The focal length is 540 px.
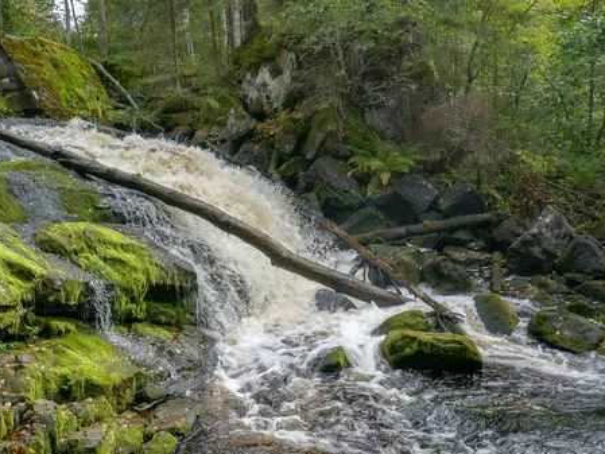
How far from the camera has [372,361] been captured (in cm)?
790

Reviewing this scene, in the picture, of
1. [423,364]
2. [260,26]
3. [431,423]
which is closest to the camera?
[431,423]

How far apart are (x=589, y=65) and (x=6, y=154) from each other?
14.1 m

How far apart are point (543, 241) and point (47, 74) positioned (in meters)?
16.3

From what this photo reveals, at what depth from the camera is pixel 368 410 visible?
6.47 m

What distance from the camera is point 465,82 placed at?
59.9 feet

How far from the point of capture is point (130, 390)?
6085mm

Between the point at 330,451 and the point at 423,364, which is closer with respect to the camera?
the point at 330,451

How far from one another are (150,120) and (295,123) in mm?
5847

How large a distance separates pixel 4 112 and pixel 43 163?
25.7 feet

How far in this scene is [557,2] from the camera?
16183mm

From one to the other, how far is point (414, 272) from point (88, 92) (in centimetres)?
1455

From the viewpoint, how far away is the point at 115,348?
6.72 m

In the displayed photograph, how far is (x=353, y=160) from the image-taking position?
591 inches

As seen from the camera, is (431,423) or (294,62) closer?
(431,423)

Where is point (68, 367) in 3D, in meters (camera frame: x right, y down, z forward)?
(-2.50, 1.50, 5.61)

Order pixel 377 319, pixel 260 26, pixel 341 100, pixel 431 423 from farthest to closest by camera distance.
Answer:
1. pixel 260 26
2. pixel 341 100
3. pixel 377 319
4. pixel 431 423

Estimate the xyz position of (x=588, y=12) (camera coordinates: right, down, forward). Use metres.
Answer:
(7.13, -5.37, 14.03)

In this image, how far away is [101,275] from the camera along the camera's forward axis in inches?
283

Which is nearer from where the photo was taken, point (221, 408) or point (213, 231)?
point (221, 408)

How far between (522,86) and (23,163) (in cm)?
1457

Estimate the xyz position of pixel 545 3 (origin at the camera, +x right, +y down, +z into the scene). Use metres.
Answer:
(7.91, -7.33, 18.24)

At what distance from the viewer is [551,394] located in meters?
6.98
